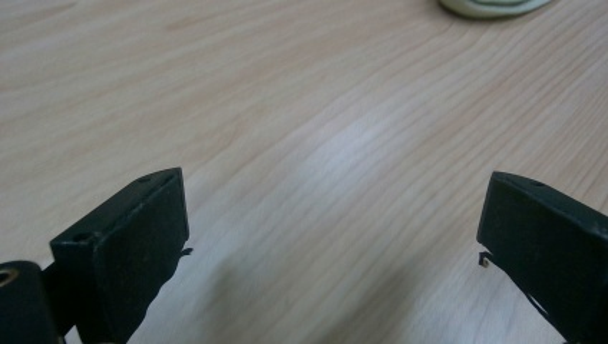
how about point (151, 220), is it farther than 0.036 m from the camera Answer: Yep.
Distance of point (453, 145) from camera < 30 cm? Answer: Yep.
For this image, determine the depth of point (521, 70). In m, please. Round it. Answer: I'd say 0.18 m.
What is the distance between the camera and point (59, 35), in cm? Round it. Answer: Approximately 18 cm.
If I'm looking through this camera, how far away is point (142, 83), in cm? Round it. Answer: It's about 16 cm away.
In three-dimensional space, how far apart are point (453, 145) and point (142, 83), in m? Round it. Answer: roughly 0.16 m
